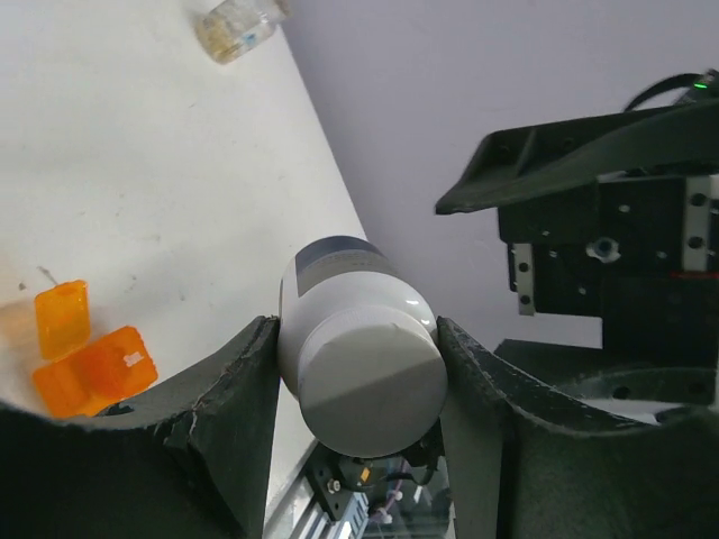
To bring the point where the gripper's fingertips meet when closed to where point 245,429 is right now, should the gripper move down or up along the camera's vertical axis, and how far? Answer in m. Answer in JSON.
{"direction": "down", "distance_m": 0.017}

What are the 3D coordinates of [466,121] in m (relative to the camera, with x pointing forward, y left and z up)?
(0.653, -0.159, 0.226)

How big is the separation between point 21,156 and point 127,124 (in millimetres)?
95

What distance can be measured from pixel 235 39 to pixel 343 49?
0.849ft

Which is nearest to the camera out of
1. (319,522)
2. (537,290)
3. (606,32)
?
(537,290)

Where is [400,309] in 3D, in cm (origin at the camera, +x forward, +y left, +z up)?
(12.3, -1.1, -1.0)

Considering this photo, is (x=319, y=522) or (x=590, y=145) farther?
(x=319, y=522)

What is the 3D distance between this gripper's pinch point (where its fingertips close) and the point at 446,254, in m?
0.597

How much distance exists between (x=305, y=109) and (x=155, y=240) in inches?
14.97

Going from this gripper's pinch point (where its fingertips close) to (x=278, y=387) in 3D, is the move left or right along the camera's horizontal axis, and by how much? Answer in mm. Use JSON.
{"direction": "left", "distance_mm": 25}

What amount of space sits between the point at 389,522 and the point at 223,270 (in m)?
0.358

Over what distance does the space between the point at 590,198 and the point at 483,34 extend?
501mm

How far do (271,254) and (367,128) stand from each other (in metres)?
0.330

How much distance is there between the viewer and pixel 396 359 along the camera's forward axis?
0.110 metres

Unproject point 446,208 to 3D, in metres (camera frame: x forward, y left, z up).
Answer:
(0.173, -0.034, 0.026)

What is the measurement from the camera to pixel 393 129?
688mm

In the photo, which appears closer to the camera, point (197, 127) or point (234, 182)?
point (197, 127)

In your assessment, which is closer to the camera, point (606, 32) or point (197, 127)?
point (197, 127)

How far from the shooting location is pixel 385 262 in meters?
0.156

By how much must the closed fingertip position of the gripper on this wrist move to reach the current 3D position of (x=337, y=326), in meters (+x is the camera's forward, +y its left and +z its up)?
(-0.041, 0.006, 0.005)

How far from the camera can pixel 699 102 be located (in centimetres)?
17.3

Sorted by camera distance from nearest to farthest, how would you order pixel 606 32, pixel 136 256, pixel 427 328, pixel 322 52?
pixel 427 328 < pixel 136 256 < pixel 606 32 < pixel 322 52

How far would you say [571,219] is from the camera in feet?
0.726

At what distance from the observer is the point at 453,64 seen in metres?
0.634

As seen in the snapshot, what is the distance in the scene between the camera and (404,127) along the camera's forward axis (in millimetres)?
682

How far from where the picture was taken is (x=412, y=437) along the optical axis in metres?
0.117

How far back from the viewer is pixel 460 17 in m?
0.614
